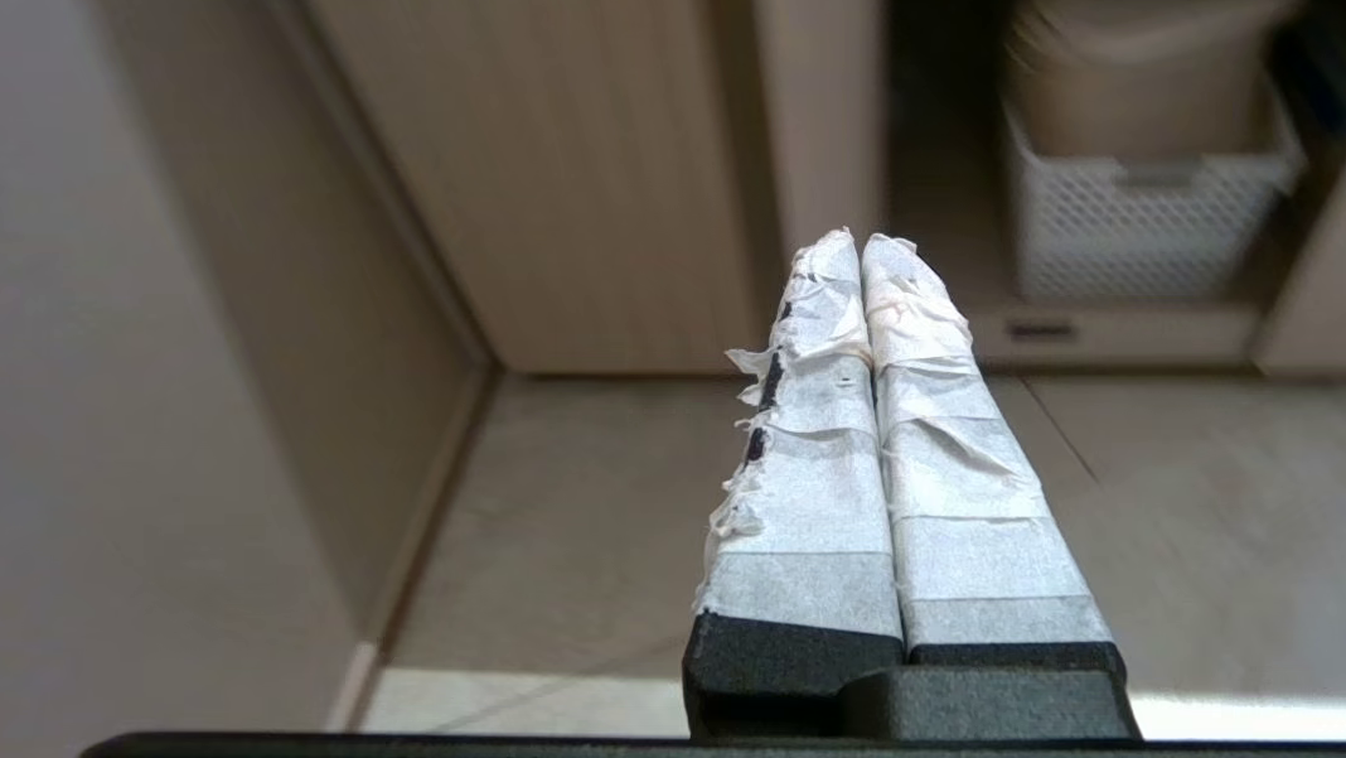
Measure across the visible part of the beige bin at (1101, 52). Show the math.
Physical size ≈ 23.0 cm
Edge pixels: (1008, 57), (1266, 45)
Size in pixels = √((1266 - 1008)² + (57 - 45)²) = 258 px
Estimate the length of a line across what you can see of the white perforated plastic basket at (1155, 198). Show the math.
Physical size ≈ 27.1 cm
Edge pixels: (1012, 207), (1290, 191)
Size in pixels = √((1290 - 1012)² + (207 - 191)²) = 278 px
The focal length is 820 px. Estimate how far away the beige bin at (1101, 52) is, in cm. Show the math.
Depth = focal length · physical size / size in pixels = 820 · 23.0 / 258 = 73.1 cm
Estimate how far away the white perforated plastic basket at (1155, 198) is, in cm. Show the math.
Depth = focal length · physical size / size in pixels = 820 · 27.1 / 278 = 79.9 cm
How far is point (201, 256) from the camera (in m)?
0.585
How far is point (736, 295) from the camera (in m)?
0.847
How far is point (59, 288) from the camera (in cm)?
48.4
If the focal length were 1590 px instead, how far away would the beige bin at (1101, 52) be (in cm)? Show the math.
Depth = focal length · physical size / size in pixels = 1590 · 23.0 / 258 = 141.7 cm
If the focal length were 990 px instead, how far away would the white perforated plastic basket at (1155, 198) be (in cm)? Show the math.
Depth = focal length · physical size / size in pixels = 990 · 27.1 / 278 = 96.5 cm
